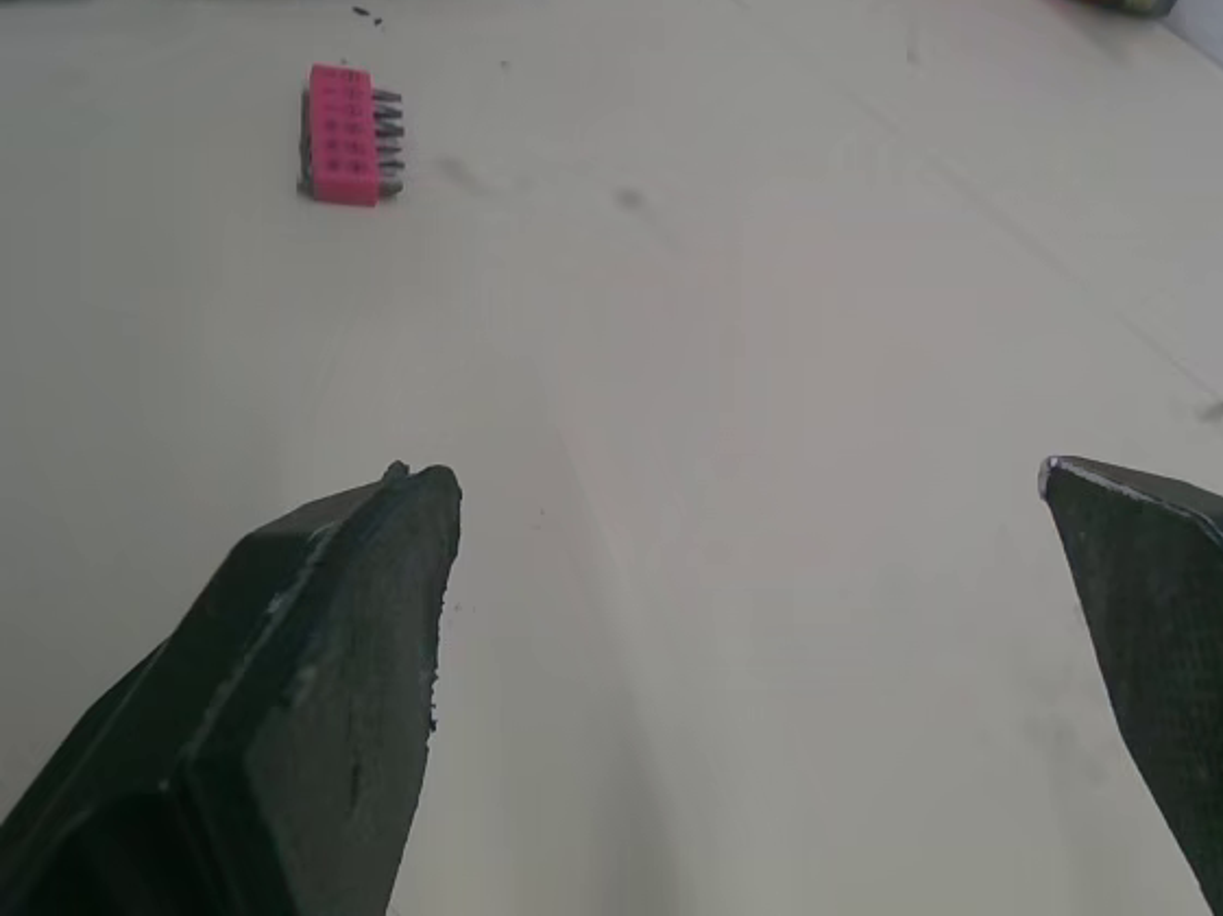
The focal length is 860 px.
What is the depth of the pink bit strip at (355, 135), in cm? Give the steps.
True span ~ 2.4 cm
Opposite edges: (299, 135), (404, 135)
Span in the image = 404 - 299 = 105 px
Distance from the camera = focal length * true span / span in the image = 860 * 2.4 / 105 = 19.7 cm
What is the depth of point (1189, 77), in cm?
51.9
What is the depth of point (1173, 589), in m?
0.075
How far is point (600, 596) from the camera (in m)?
0.161
